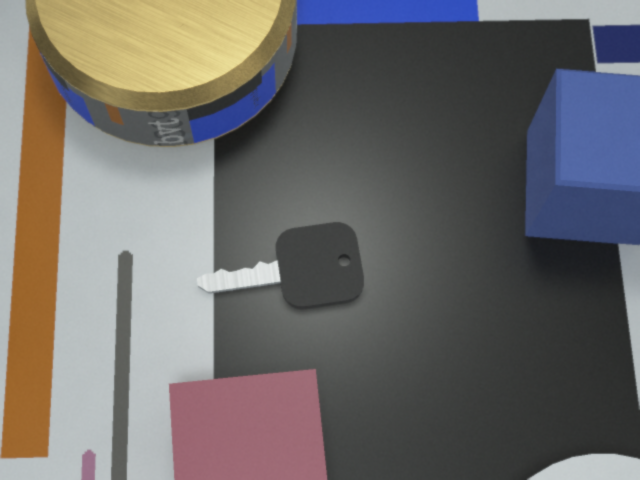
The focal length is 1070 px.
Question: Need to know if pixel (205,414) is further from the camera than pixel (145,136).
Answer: no

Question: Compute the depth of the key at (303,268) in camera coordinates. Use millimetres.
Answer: 337

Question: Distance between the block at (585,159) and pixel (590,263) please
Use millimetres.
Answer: 50

